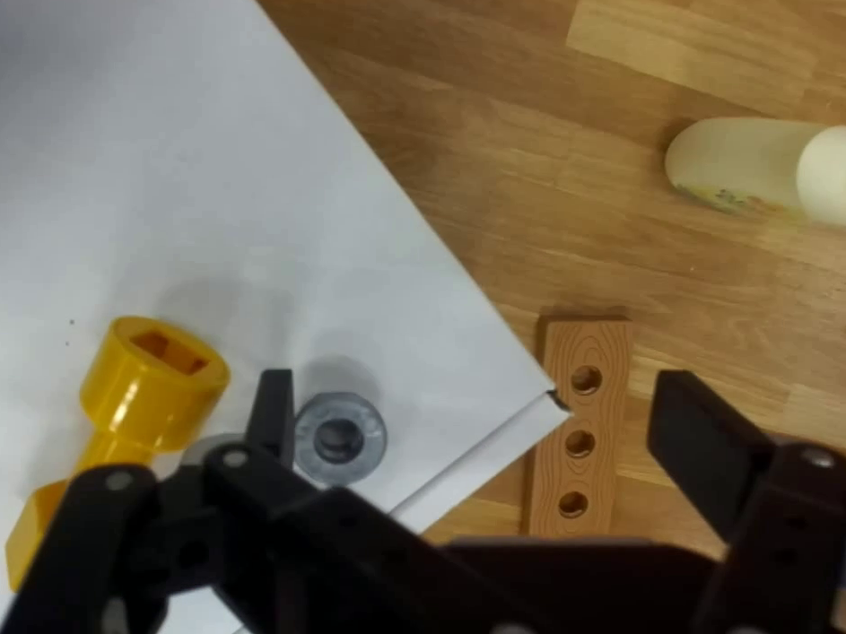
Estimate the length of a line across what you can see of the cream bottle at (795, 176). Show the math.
Actual size ≈ 3.2 cm
Endpoints: (791, 218), (801, 122)
Apparent size = √((801 - 791)² + (218 - 122)²) = 97 px
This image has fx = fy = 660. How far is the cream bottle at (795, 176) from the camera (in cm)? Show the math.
Depth = focal length × actual size / apparent size = 660 × 3.2 / 97 = 21.8 cm
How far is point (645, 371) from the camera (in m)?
0.303
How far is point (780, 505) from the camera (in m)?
0.095
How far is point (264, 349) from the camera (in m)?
0.169
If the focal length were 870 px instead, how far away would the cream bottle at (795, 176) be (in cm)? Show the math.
Depth = focal length × actual size / apparent size = 870 × 3.2 / 97 = 28.7 cm
